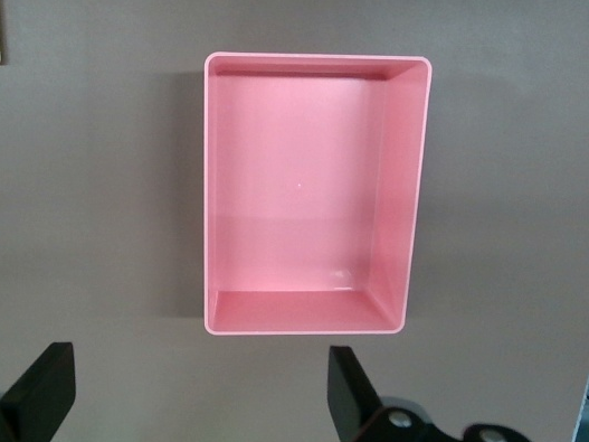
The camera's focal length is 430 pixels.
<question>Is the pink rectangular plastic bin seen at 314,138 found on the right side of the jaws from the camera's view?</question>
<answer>Yes.</answer>
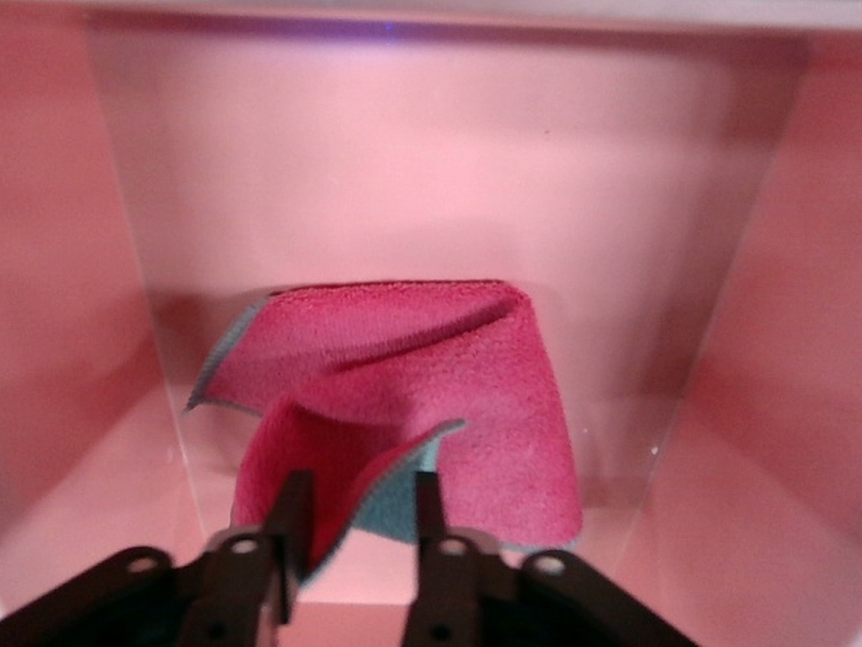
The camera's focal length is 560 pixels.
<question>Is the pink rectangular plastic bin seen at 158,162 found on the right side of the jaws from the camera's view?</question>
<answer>No.</answer>
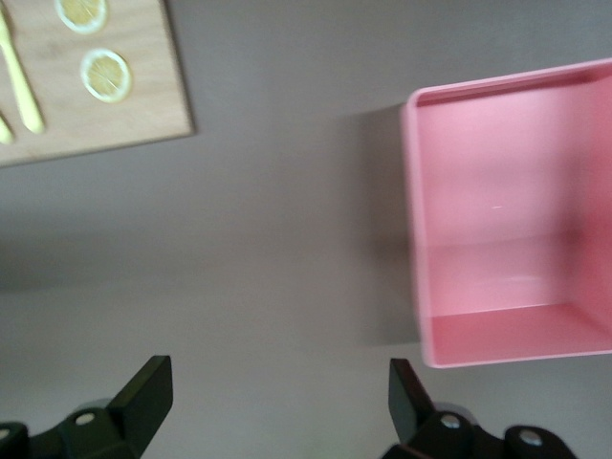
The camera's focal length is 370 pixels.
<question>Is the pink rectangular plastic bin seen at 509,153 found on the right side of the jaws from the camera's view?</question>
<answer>Yes.</answer>
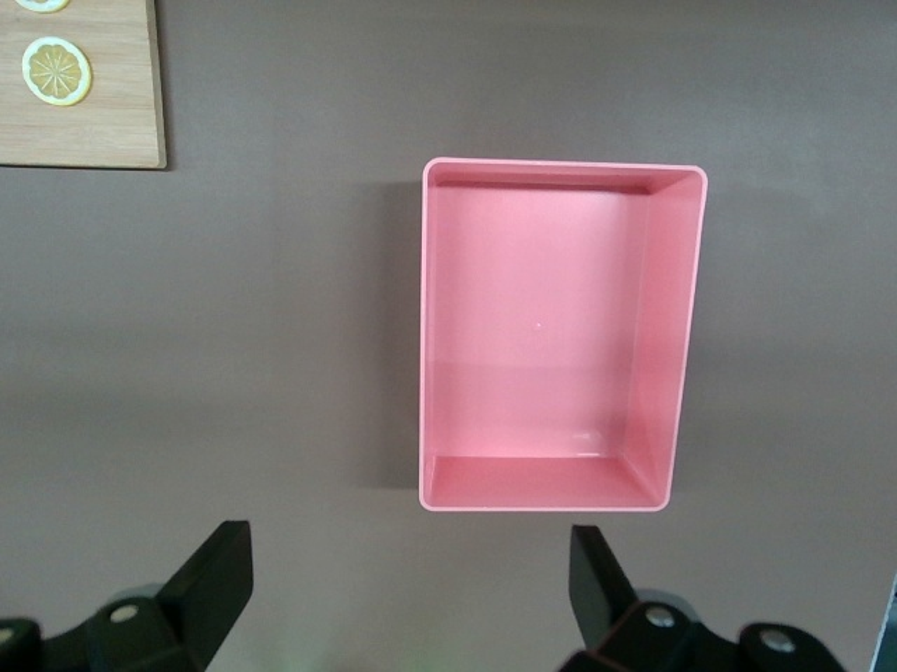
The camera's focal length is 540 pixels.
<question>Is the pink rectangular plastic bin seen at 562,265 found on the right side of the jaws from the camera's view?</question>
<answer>Yes.</answer>
